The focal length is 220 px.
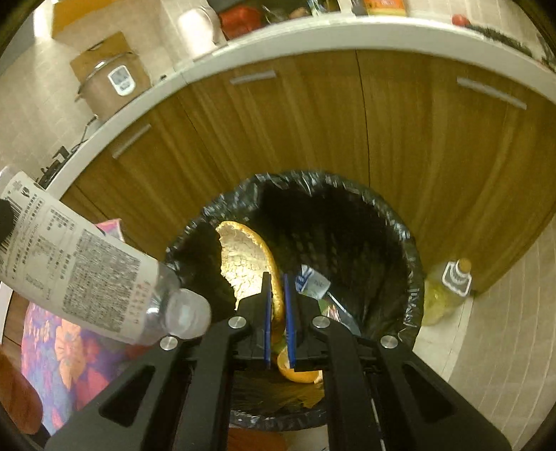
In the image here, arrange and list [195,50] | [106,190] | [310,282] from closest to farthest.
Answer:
[310,282] → [106,190] → [195,50]

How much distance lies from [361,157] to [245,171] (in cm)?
46.7

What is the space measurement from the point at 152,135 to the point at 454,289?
92.9cm

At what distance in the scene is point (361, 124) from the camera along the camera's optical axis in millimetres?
396

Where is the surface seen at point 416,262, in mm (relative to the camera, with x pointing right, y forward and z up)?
(111, 149, -30)

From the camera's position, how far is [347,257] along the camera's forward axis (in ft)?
0.931

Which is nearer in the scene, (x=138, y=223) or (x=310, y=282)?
(x=310, y=282)

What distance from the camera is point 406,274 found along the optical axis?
148 millimetres

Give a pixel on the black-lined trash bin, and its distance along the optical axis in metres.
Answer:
[404, 245], 0.161 metres

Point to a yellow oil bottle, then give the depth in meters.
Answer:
(447, 291), 0.430 meters

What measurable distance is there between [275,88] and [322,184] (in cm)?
33.7

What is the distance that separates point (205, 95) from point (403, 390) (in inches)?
28.89

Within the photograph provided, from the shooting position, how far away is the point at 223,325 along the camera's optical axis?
0.074 m

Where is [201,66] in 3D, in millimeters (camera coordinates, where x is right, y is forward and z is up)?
(-208, 456, 434)

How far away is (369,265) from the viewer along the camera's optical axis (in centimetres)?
23.5

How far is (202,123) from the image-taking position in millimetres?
651

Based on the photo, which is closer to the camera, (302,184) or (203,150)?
(302,184)

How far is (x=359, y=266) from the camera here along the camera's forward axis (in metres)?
0.263

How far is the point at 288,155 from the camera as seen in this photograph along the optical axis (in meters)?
0.609
